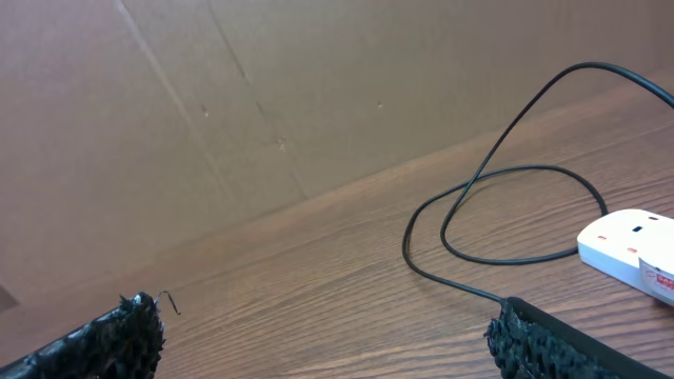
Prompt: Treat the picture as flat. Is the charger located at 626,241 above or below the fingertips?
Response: Above.

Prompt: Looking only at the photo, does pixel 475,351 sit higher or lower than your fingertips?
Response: Lower.

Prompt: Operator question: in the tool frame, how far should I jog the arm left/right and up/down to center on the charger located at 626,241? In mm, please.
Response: Right by 227 millimetres; down by 76 millimetres.

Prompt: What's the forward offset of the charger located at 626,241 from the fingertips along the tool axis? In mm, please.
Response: 153 millimetres.

